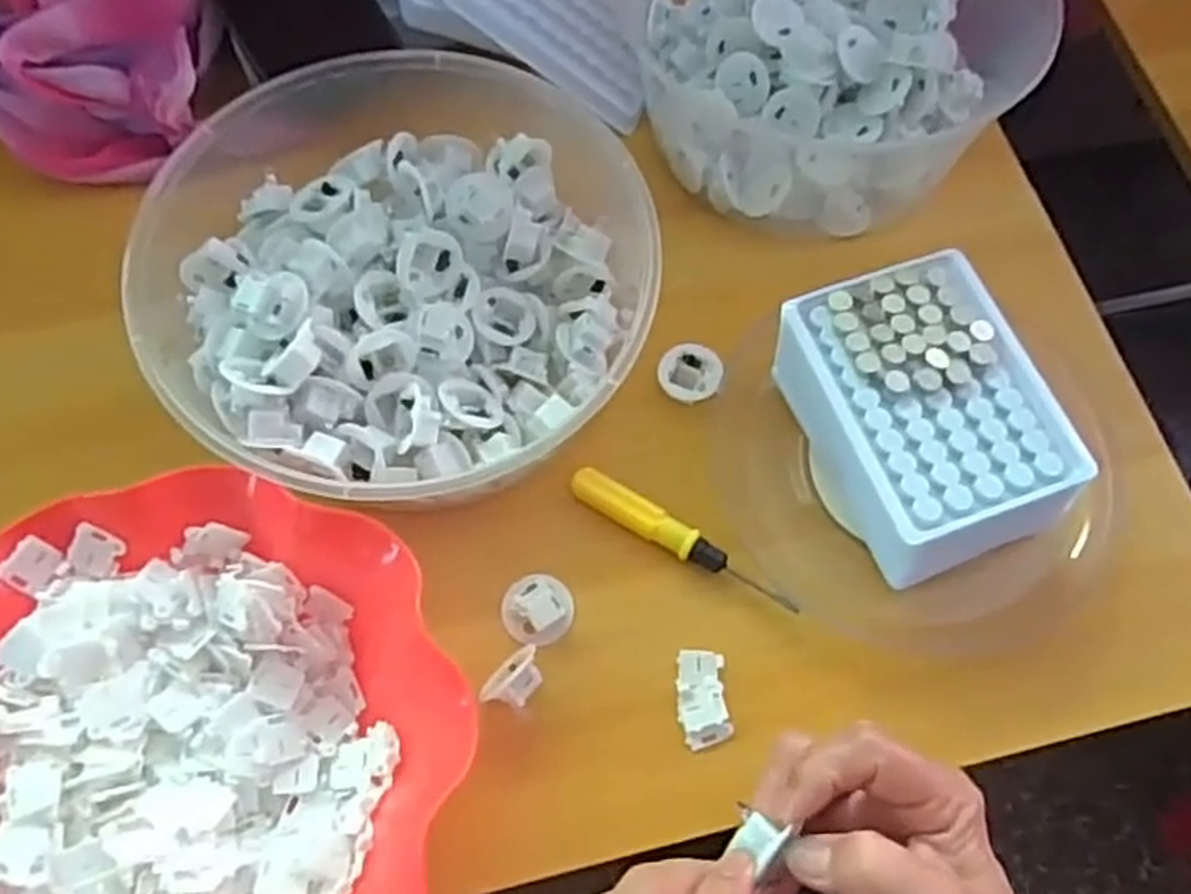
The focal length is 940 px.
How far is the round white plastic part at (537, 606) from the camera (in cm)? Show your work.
Edge pixels: (499, 611), (574, 611)
True size ≈ 3.4 cm
Apparent size = 574 - 499 = 75 px
Distance from the camera = focal length * true size / apparent size = 940 * 3.4 / 75 = 42.6 cm
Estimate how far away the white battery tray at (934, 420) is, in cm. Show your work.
Edge pixels: (865, 274), (988, 553)
True size ≈ 14.4 cm
Apparent size = sqrt((988 - 865)^2 + (553 - 274)^2) = 305 px
Distance from the camera = focal length * true size / apparent size = 940 * 14.4 / 305 = 44.4 cm
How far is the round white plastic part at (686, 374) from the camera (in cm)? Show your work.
Edge pixels: (656, 372), (724, 372)
True size ≈ 3.5 cm
Apparent size = 724 - 656 = 68 px
Distance from the camera = focal length * true size / apparent size = 940 * 3.5 / 68 = 48.4 cm
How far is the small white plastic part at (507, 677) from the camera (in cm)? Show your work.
Edge pixels: (533, 645), (486, 704)
True size ≈ 3.3 cm
Apparent size = sqrt((533 - 486)^2 + (704 - 645)^2) = 75 px
Distance from the camera = focal length * true size / apparent size = 940 * 3.3 / 75 = 41.4 cm
